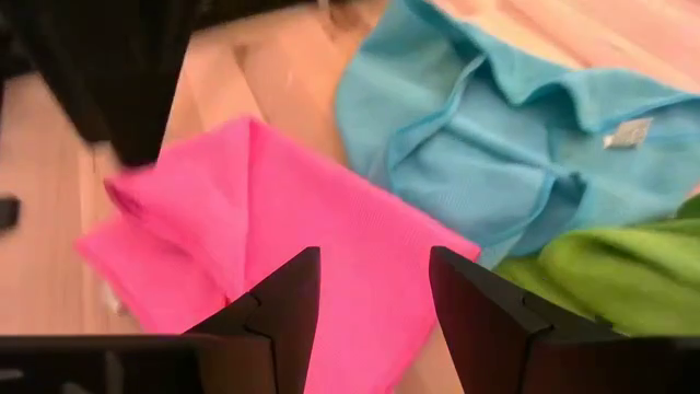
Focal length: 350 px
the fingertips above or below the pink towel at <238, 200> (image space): Below.
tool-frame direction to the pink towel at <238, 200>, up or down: Down.
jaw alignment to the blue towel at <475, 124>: 3.1 in right, 0.7 in up.
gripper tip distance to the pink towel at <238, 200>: 5.3 in.
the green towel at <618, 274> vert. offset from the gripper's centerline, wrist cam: 1.3 in down.
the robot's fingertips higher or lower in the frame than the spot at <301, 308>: Higher.
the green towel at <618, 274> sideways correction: 4.4 in right.
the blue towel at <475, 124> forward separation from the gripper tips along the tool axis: 5.9 in.
